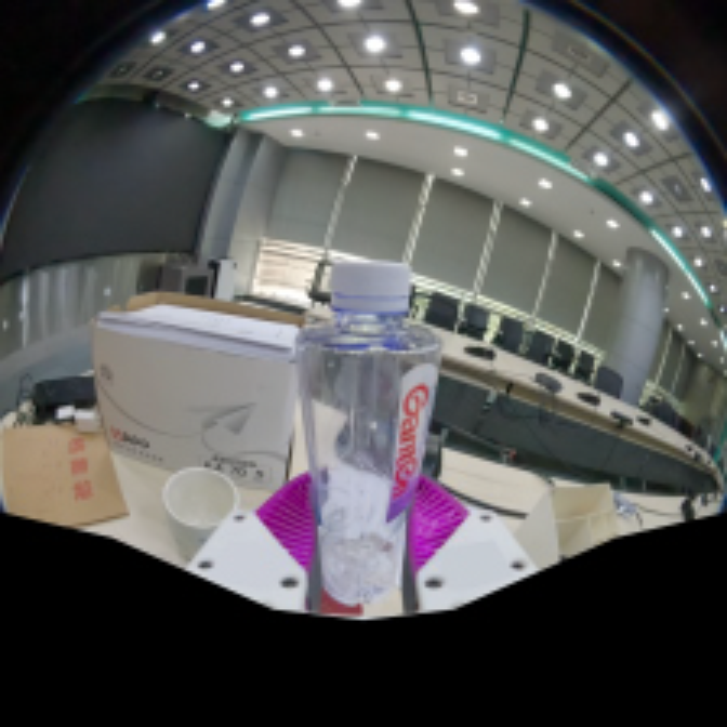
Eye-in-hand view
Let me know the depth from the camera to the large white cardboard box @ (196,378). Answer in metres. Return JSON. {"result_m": 0.28}
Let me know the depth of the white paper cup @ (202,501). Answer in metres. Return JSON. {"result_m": 0.25}
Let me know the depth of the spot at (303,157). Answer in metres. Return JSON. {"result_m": 4.08}
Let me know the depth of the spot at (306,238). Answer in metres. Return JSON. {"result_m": 4.56}
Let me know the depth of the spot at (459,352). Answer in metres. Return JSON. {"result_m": 1.67}
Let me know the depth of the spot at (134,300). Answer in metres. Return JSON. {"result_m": 0.36}
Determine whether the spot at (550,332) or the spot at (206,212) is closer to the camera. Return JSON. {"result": "spot at (206,212)"}
